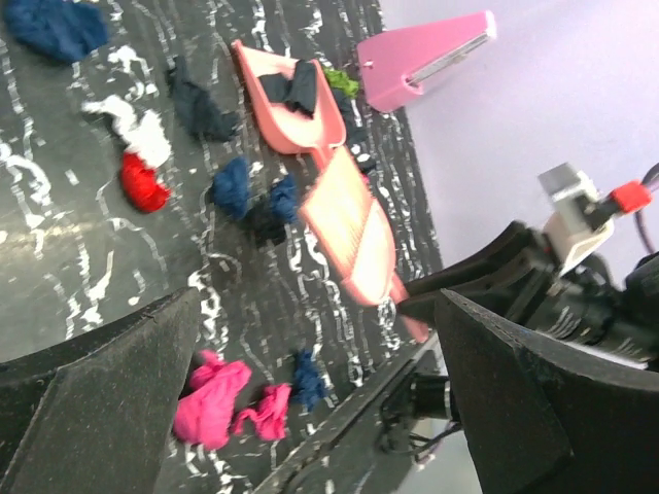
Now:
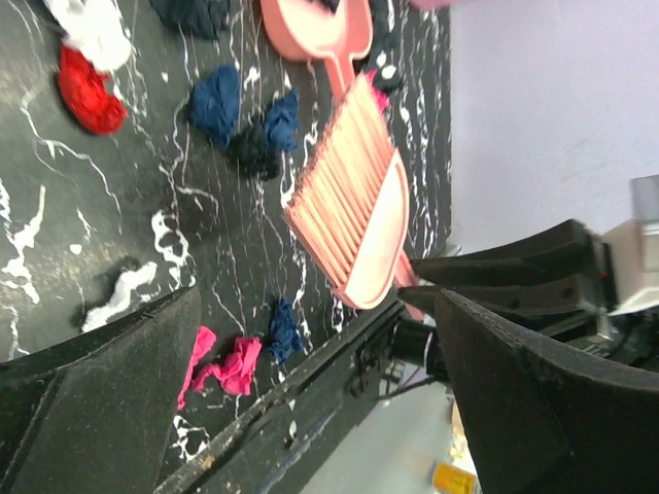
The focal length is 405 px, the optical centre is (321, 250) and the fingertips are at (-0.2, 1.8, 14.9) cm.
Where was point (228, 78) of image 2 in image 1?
[240, 167]
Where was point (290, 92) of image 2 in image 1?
[287, 176]
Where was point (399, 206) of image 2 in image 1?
[384, 240]
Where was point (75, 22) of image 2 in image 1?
[134, 136]
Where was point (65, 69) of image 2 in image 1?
[126, 167]
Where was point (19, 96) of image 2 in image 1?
[95, 187]
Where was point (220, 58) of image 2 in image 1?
[232, 155]
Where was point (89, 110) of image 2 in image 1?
[143, 193]
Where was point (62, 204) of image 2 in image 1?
[123, 265]
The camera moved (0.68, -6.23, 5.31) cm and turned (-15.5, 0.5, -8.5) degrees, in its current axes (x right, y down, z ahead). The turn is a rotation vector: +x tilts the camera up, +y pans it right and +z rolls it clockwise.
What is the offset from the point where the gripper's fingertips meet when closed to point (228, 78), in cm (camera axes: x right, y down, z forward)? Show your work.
In image 1: (240, 167)
Lens distortion: small
Corrected for the turn = (240, 167) rotated by (15.5, -0.5, 8.5) degrees = (251, 30)
Shift in y = 30 - 78 = -48 px
Pixels from centre = 30 - 250 = -220 px
Depth = (focal length × move down - pixels from centre × move ahead) / shift = (405 × (-6.23) - (-220) × 5.31) / (-48) = (-2523.15 - (-1168.2)) / (-48) = -1354.95 / (-48) = 28.2 cm
Right of the camera ≈ -6.6 cm
Down from the camera ≈ -12.0 cm
From the fingertips = (right, down, depth) - fingertips = (-6.6, -12.0, 28.2) - (-0.2, 1.8, 14.9) = (-6.4, -13.8, 13.3) cm
Would the fingertips close on that exact spot? no
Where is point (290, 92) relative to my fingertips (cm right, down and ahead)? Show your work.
In image 1: (287, 176)
Lens distortion: small
Corrected for the turn = (287, 176) rotated by (15.5, -0.5, 8.5) degrees = (301, 49)
Shift in y = 49 - 92 = -43 px
Pixels from centre = 49 - 250 = -201 px
Depth = (focal length × move down - pixels from centre × move ahead) / shift = (405 × (-6.23) - (-201) × 5.31) / (-43) = (-2523.15 - (-1067.31)) / (-43) = -1455.84 / (-43) = 33.9 cm
Right of the camera ≈ -2.6 cm
Down from the camera ≈ -13.4 cm
From the fingertips = (right, down, depth) - fingertips = (-2.6, -13.4, 33.9) - (-0.2, 1.8, 14.9) = (-2.4, -15.2, 19.0) cm
Would the fingertips close on that exact spot? no
